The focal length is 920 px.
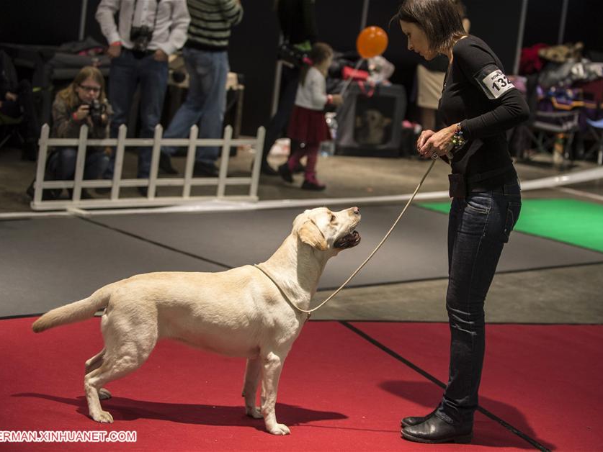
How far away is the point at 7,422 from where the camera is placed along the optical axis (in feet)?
11.4

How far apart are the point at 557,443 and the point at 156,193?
18.1 feet

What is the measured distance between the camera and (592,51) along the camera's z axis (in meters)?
16.2

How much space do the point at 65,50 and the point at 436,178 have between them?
15.8ft

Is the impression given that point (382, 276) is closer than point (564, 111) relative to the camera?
Yes

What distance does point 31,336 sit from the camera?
4591 mm

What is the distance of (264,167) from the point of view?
34.6 feet

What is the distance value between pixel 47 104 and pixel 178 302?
668 cm

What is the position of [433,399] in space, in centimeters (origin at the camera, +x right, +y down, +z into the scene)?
(63, 83, 441)

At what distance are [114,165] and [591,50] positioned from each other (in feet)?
36.9

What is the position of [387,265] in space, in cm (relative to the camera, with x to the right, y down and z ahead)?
(66, 31, 706)

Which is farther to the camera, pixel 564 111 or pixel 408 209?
pixel 564 111

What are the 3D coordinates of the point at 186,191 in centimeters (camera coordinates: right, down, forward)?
(-106, -32, 847)

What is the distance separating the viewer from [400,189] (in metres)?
10.5

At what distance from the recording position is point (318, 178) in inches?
418

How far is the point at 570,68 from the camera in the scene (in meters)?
13.9

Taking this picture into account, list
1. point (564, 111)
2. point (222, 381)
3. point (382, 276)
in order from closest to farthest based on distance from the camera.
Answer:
point (222, 381) < point (382, 276) < point (564, 111)

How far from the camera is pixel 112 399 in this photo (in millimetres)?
3838

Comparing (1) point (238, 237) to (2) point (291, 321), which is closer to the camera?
(2) point (291, 321)

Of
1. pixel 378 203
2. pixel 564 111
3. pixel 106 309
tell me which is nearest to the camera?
pixel 106 309

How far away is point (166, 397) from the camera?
397 centimetres

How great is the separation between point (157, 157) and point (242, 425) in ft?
15.8

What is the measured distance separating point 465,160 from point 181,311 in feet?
4.16
